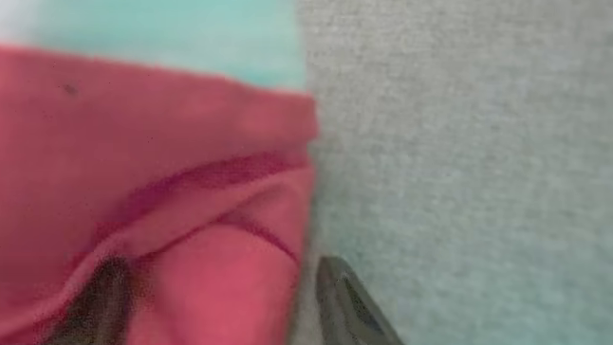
The point at x=595, y=158 and the point at x=339, y=27 differ in depth, and the closer of them is the point at x=595, y=158.
A straight line from the point at x=584, y=249 to the point at x=339, y=27 would be 89 millimetres long.
The point at x=19, y=298 appears at a camera distance of 79 millimetres.
Measured in 3D, the distance from the point at x=288, y=304 to the point at x=567, y=225 is 53 millimetres.
The distance separating the point at x=19, y=298 and the point at x=595, y=158 is roughly 115 millimetres.
The point at x=288, y=304 sits 91 millimetres from the camera.
